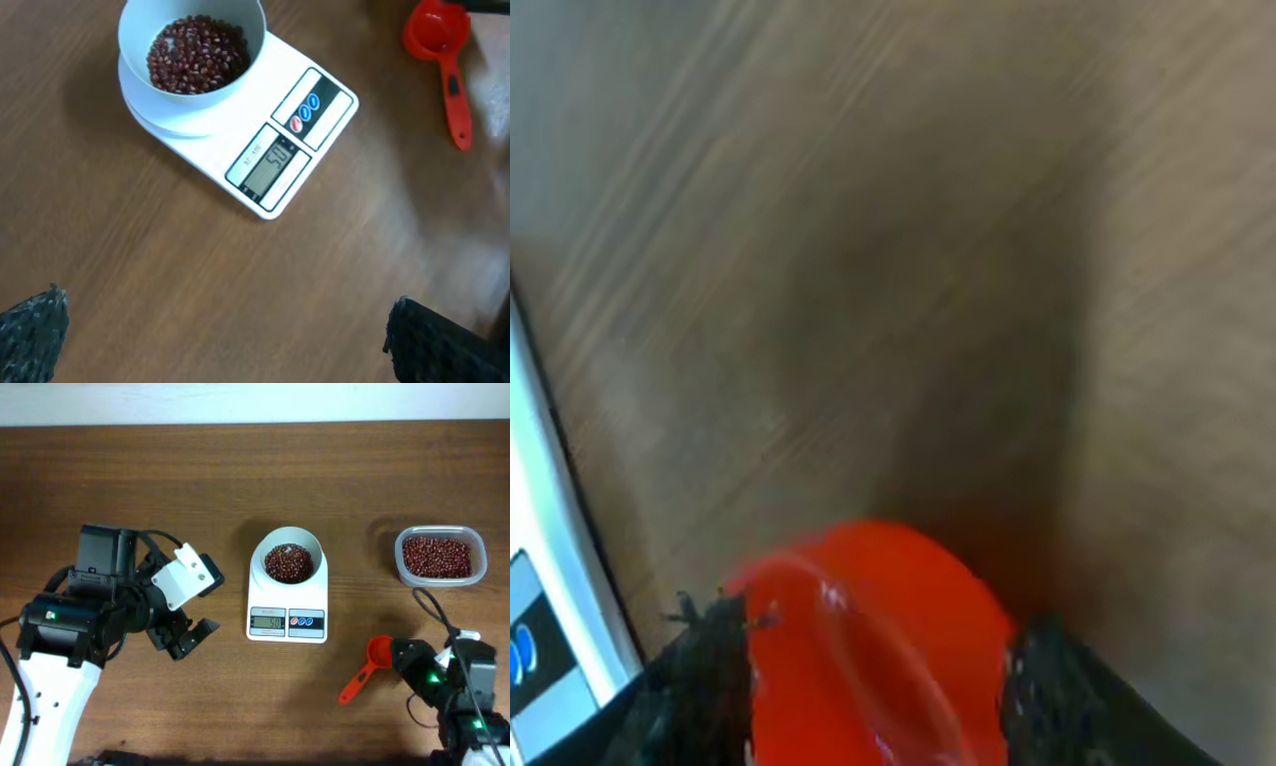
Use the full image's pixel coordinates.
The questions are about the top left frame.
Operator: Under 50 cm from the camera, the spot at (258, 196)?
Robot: yes
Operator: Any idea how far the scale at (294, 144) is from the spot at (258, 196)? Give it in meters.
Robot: 0.061 m
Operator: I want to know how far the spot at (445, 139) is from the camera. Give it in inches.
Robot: 14.1 in
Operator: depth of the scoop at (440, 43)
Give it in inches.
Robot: 14.6 in
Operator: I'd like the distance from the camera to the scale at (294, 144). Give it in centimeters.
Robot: 33.1 cm
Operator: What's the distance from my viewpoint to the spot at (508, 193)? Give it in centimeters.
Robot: 34.8 cm
